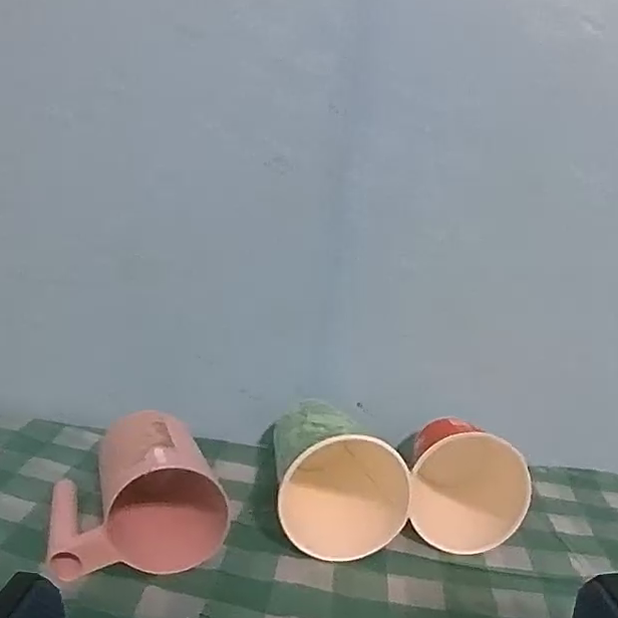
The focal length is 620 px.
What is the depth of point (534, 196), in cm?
46.6
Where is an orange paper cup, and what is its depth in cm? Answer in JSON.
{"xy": [472, 479], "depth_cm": 43.0}
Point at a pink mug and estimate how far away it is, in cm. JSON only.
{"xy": [166, 510], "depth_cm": 38.5}
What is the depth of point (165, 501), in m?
0.391
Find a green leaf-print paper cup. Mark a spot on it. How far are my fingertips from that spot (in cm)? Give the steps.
Where the fingertips would meet: pixel (315, 558), depth ≈ 13.1 cm
Green leaf-print paper cup: pixel (344, 483), depth ≈ 42.3 cm
Ahead = object depth - fingertip depth = 42.3 - 13.1 = 29.2 cm
Right of the fingertips ≈ 1.9 cm
Down from the fingertips ≈ 2.4 cm
Total distance = √(ahead² + right² + down²) = √(29.2² + 1.9² + 2.4²) = 29.4 cm
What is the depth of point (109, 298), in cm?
49.1
